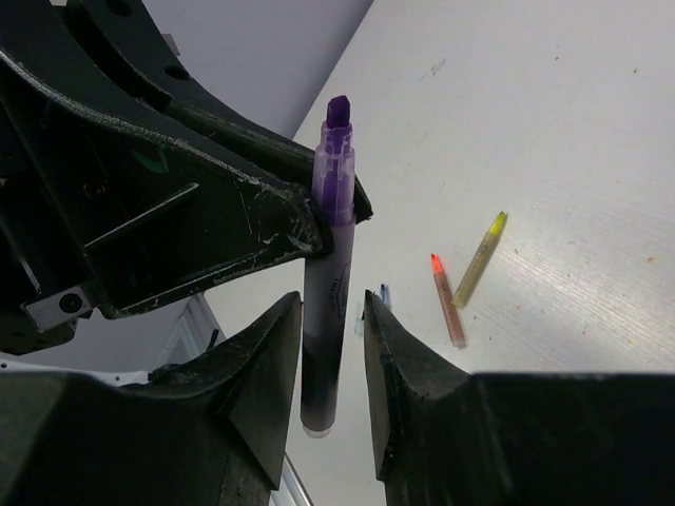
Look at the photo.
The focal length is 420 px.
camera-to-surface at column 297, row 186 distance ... 8.8 cm
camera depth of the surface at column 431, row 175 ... 50.6 cm
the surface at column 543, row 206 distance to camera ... 39.5 cm
